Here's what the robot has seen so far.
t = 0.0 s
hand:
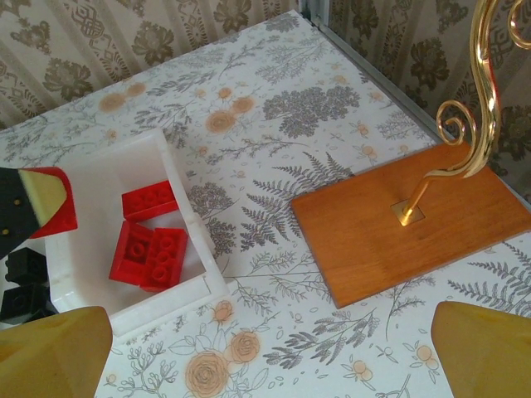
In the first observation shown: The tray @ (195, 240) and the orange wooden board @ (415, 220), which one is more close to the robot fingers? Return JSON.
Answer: {"answer": "tray"}
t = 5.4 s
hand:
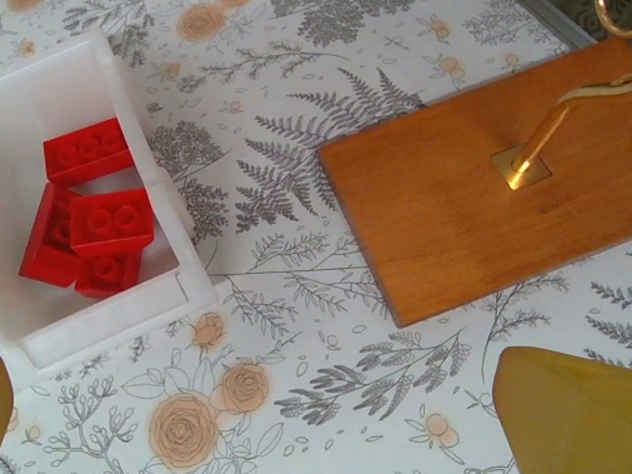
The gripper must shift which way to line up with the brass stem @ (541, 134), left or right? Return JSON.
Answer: {"answer": "right"}
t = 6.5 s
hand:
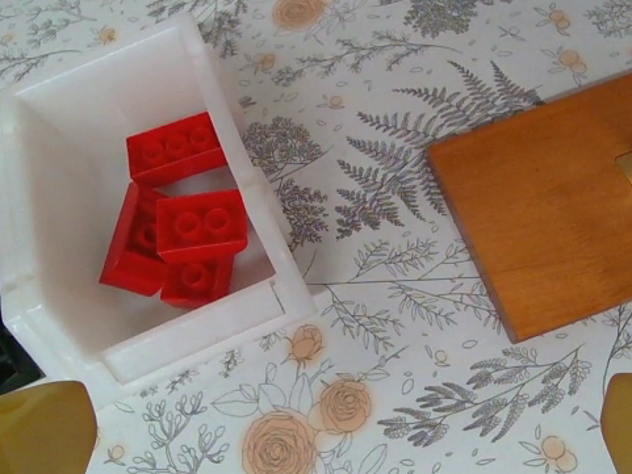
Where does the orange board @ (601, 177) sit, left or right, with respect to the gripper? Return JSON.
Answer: {"answer": "right"}
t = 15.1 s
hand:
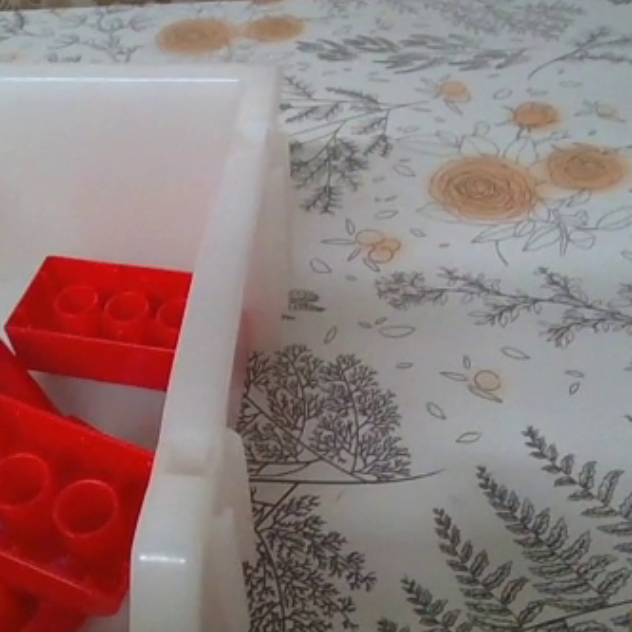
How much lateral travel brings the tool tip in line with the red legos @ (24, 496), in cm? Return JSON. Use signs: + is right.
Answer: {"right_cm": -5.0}
